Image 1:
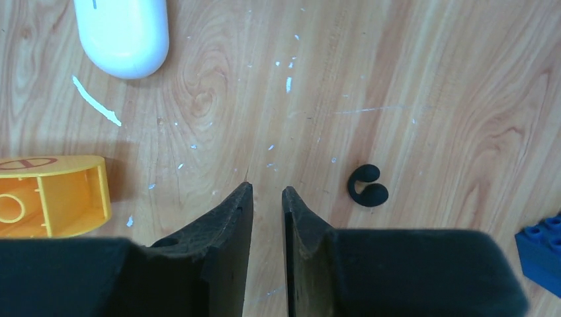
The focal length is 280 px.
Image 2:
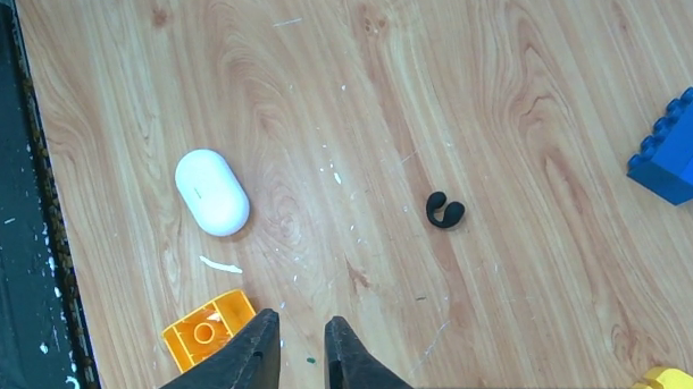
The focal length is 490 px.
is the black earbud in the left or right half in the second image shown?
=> right
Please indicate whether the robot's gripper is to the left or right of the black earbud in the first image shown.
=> left
